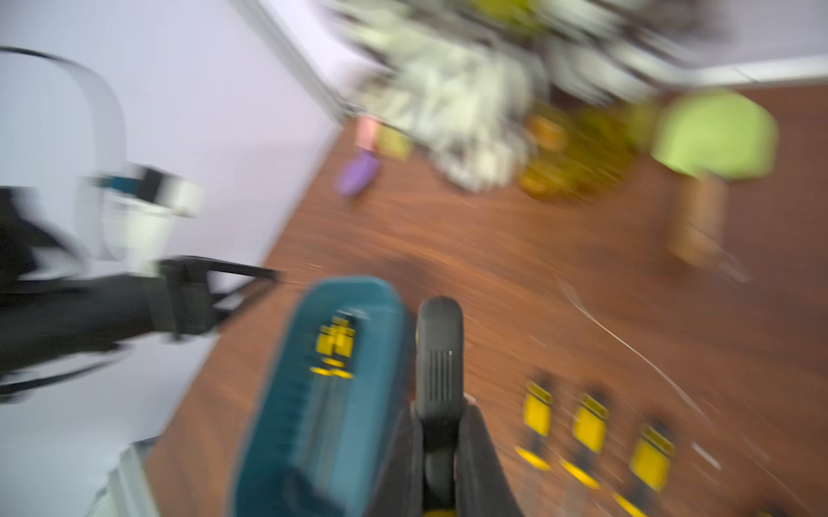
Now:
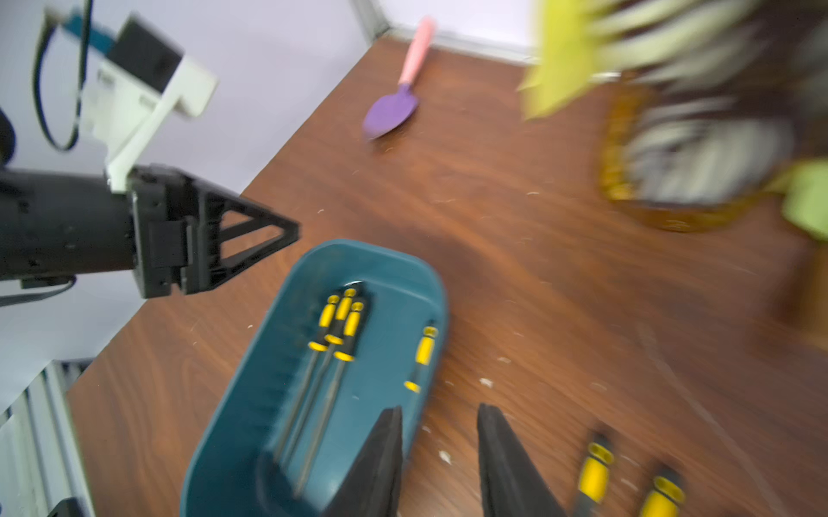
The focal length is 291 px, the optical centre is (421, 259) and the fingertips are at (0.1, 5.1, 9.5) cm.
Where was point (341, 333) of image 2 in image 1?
[339, 356]
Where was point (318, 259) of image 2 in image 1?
[311, 300]
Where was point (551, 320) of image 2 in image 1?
[494, 299]
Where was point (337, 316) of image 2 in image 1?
[336, 343]
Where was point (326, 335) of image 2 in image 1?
[324, 360]
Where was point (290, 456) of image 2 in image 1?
[312, 466]
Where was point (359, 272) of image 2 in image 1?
[345, 303]
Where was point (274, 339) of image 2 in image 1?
[285, 372]
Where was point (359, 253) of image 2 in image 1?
[338, 287]
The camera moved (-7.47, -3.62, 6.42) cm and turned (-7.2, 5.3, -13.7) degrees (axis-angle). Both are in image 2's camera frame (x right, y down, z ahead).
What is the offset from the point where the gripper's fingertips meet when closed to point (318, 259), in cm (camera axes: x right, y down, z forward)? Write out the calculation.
In image 1: (311, 300)
Lens distortion: small
With the camera's turn undone = (311, 300) rotated by (7.2, -5.3, 13.7) degrees = (277, 233)
Parallax in x = 277 - 318 = -41 px
Pixels from centre = 277 - 421 = -144 px
Depth = (focal length × move right - pixels from centre × move ahead) / parallax = (291 × (-7.47) - (-144) × 6.42) / (-41) = (-2173.77 - (-924.48)) / (-41) = -1249.29 / (-41) = 30.5 cm
Right of the camera = (x - centre x) × depth / focal length = (318 - 421) × 30.5 / 291 = -10.8 cm
Down from the camera = (y - centre y) × depth / focal length = (259 - 259) × 30.5 / 291 = 0.0 cm
Offset = (right, down, depth) - fingertips = (-10.8, 0.0, 30.5) - (0.1, 5.1, 9.5) = (-10.9, -5.1, 21.0) cm
Between the fingers? no
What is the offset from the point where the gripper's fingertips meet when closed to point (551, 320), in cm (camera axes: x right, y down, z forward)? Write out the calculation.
In image 1: (494, 299)
Lens distortion: small
With the camera's turn undone = (494, 299) rotated by (7.2, -5.3, 13.7) degrees = (459, 275)
Parallax in x = 459 - 551 = -92 px
Pixels from centre = 459 - 421 = 38 px
Depth = (focal length × move right - pixels from centre × move ahead) / parallax = (291 × (-7.47) - 38 × 6.42) / (-92) = (-2173.77 - 243.96) / (-92) = -2417.73 / (-92) = 26.3 cm
Right of the camera ≈ 11.7 cm
Down from the camera ≈ 5.1 cm
Offset = (right, down, depth) - fingertips = (11.7, 5.1, 26.3) - (0.1, 5.1, 9.5) = (11.6, 0.0, 16.8) cm
Between the fingers? no
